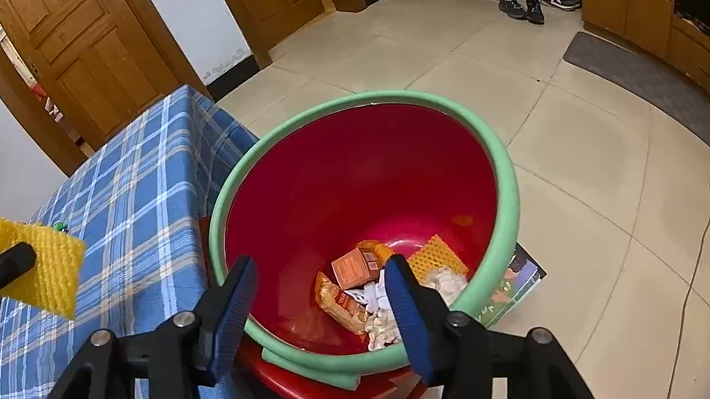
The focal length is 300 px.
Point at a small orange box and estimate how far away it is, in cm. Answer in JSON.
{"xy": [357, 268], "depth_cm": 38.9}
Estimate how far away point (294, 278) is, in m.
0.353
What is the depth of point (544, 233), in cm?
60.8
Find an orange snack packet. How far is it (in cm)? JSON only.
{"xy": [352, 315], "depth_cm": 36.2}
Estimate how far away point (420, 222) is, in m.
0.407
